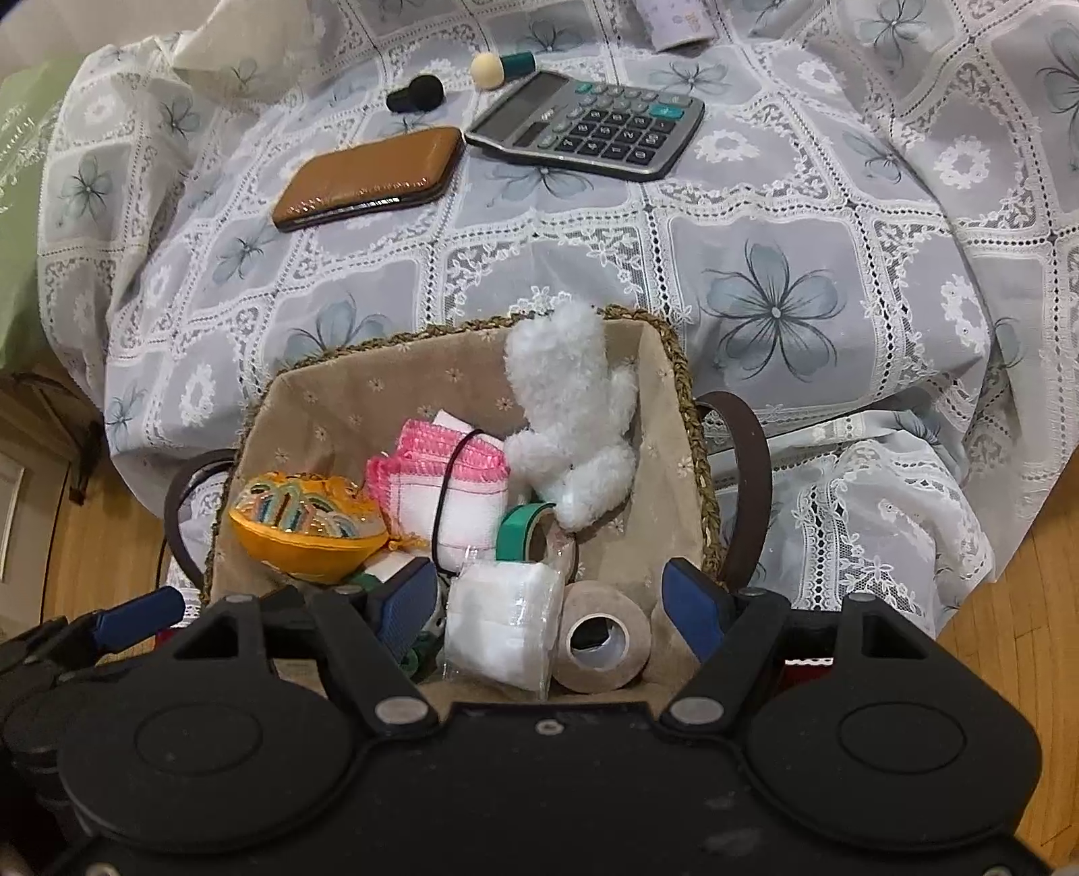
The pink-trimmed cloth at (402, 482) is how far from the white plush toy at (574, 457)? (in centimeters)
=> I'd say 8.9cm.
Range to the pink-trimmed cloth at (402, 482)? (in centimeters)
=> The camera is 25.0cm from the pink-trimmed cloth at (402, 482).
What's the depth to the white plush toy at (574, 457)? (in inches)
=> I'd say 9.5in.
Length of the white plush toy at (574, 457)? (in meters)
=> close to 0.110m
